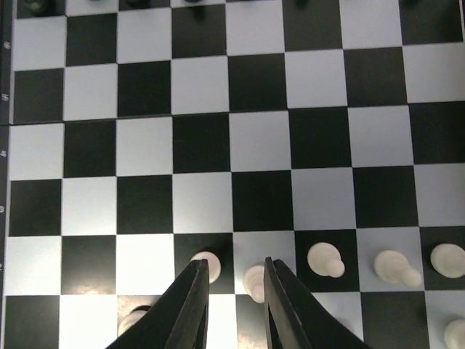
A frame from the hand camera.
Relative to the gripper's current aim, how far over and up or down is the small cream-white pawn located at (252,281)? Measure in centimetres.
Right 0.9 centimetres, then down 3.7 centimetres.

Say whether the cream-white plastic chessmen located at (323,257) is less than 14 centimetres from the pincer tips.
Yes.

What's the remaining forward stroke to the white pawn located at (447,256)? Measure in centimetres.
3.4 centimetres.

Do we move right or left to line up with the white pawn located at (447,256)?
Right.

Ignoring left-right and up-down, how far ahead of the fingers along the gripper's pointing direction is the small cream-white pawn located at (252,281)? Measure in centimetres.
3.4 centimetres.

